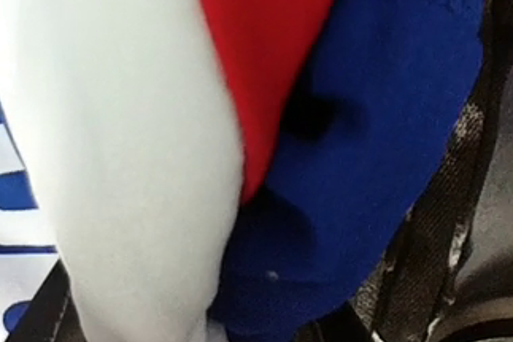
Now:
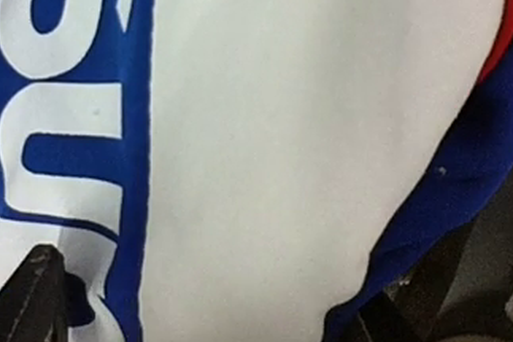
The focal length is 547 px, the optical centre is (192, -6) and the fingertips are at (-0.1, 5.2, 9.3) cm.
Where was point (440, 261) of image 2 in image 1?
[425, 245]
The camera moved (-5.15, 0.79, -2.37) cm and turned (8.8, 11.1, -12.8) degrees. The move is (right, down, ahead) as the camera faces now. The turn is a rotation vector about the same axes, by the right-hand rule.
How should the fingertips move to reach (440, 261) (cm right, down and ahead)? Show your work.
Same point in image 1: (425, 245)
Lens distortion: too large to triangulate
Depth: about 12.8 cm
Right of the camera: about 6.9 cm
Down from the camera: about 7.4 cm
From the fingertips = (right, down, depth) - fingertips = (6.9, 7.4, 12.8) - (-0.1, 5.2, 9.3) = (7.0, 2.2, 3.5) cm
Between the fingers? no
